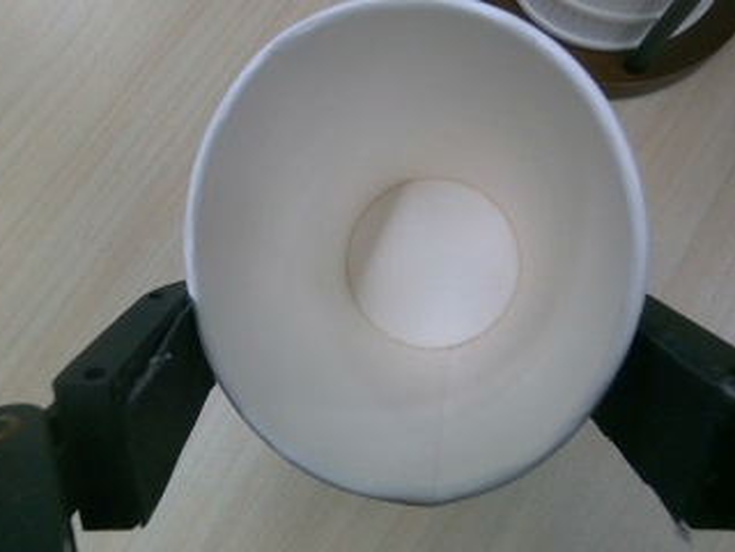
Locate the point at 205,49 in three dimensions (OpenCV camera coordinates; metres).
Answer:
(-0.067, -0.094, 0.203)

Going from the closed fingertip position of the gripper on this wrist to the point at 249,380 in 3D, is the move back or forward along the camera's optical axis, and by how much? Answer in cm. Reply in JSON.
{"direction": "back", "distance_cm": 2.8}

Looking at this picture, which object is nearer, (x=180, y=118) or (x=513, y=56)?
(x=513, y=56)

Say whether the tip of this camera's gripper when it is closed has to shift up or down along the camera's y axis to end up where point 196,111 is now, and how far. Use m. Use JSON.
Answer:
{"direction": "up", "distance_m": 0.074}

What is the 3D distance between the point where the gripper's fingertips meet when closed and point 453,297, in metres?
0.029

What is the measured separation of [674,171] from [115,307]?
21.6cm

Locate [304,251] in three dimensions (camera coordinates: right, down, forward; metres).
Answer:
(-0.015, -0.006, 0.119)

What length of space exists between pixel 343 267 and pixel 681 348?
0.086 metres

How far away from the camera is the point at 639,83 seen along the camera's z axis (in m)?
0.187

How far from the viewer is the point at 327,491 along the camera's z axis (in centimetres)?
17.2

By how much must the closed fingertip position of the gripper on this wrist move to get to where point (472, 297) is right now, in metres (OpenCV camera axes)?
(0.024, -0.002, 0.020)

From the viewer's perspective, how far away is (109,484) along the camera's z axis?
67mm

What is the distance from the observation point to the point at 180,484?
17.3 cm

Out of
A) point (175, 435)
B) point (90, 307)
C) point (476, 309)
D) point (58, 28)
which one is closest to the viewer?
point (175, 435)

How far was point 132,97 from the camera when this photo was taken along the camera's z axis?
20.0 centimetres

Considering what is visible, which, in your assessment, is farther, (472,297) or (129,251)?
(129,251)

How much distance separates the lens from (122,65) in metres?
0.202

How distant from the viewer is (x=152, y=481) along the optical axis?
7.2cm

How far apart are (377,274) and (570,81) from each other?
0.077 m

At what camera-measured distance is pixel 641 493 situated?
171 millimetres

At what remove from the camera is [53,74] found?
0.663 ft

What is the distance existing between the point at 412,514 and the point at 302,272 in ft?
0.337

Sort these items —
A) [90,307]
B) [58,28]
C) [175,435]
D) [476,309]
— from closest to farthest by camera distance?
[175,435]
[476,309]
[90,307]
[58,28]

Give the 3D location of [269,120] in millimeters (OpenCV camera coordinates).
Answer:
(-18, -28, 90)

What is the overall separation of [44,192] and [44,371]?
0.071 metres

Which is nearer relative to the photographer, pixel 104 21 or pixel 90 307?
pixel 90 307
